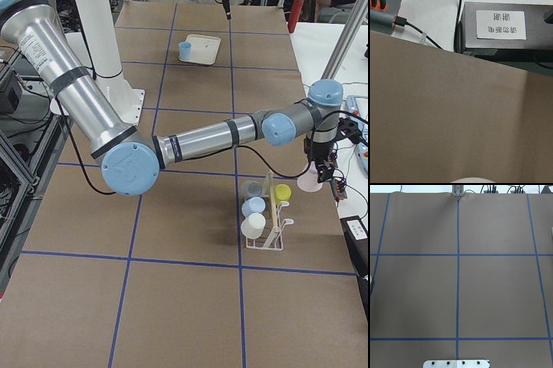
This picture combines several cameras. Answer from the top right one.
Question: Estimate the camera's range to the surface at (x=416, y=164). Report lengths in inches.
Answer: 16.3 in

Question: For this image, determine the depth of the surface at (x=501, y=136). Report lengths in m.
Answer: 0.435 m

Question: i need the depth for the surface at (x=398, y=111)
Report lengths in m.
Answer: 0.427 m

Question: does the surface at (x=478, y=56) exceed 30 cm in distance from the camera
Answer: yes

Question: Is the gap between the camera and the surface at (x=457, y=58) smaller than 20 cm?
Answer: no

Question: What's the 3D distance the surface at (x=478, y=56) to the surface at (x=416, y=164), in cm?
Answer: 20.9 cm

